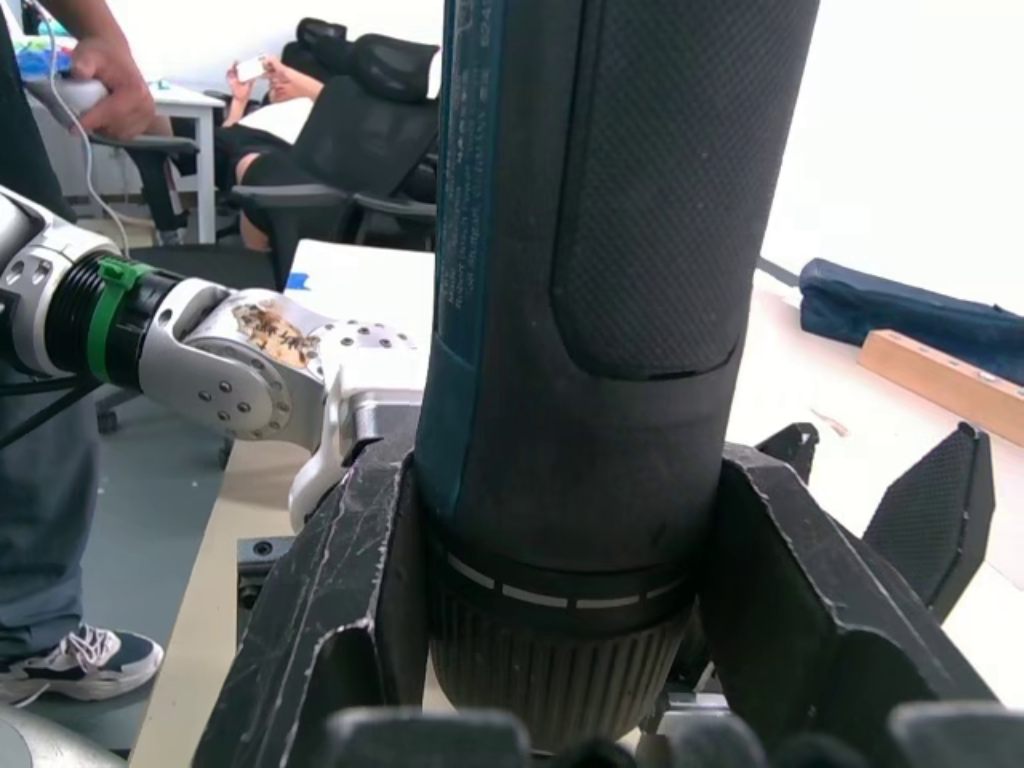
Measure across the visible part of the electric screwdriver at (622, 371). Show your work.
True size ~ 3.4 cm
Endpoints: (431, 358), (734, 379)
Apparent size = sqrt((734 - 431)**2 + (379 - 358)**2) = 304 px
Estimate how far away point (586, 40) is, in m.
0.06
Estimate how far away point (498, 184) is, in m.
0.06
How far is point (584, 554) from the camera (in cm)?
7.0
